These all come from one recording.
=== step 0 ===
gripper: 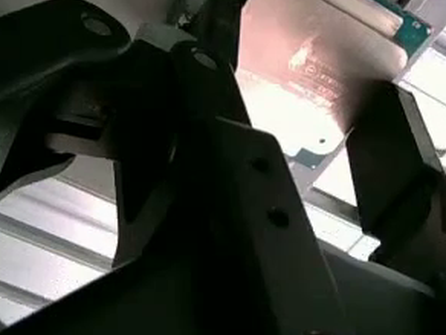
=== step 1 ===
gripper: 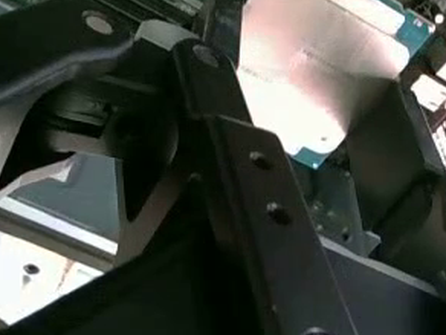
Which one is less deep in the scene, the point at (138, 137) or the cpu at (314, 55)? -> the point at (138, 137)
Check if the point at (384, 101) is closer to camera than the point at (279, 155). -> no
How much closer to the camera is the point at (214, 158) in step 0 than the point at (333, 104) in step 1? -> 6.8 cm
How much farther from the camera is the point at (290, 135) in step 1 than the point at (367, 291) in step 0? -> 7.5 cm
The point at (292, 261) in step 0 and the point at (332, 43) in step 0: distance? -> 7.9 cm
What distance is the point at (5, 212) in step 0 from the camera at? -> 25.6 cm
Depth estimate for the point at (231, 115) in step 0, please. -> 9.9 cm
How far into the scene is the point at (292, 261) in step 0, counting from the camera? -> 7.4 cm
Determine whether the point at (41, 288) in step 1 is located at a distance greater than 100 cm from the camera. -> no
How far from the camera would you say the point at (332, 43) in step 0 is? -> 14.0 cm
